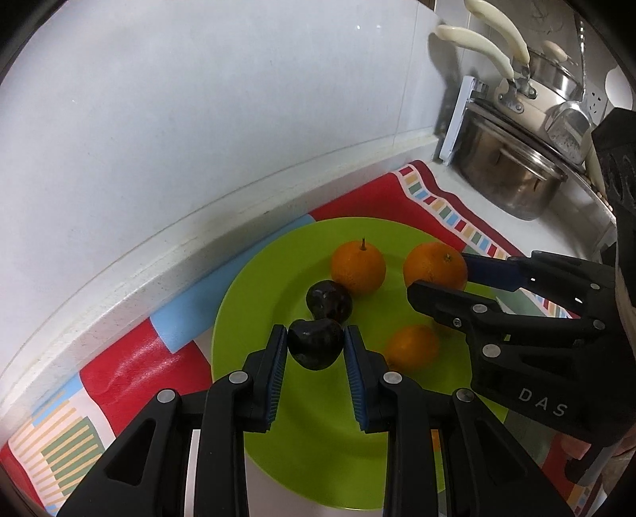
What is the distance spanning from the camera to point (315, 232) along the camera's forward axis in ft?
0.647

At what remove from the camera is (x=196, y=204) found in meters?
0.146

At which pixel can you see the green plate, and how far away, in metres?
[253,302], 0.159 metres

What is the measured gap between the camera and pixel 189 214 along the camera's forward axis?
14.6cm

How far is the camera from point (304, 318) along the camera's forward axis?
6.48 inches

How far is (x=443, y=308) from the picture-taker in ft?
0.344

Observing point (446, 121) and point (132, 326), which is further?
point (446, 121)

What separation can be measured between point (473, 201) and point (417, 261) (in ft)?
0.814

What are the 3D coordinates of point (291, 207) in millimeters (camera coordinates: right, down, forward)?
(-19, -51, 193)

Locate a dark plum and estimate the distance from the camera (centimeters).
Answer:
[315, 344], 11.1 centimeters

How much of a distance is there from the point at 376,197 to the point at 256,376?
21.4 cm

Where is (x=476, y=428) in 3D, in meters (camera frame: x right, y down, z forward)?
(0.045, 0.045, 0.047)

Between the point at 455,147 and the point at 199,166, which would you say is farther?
the point at 455,147

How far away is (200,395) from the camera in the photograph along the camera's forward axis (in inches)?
2.75

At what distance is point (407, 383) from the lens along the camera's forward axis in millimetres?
72

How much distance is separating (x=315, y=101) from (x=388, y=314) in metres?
0.170

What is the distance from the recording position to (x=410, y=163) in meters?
0.282

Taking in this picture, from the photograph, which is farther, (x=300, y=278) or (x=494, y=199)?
(x=494, y=199)

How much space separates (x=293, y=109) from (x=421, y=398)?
0.598ft
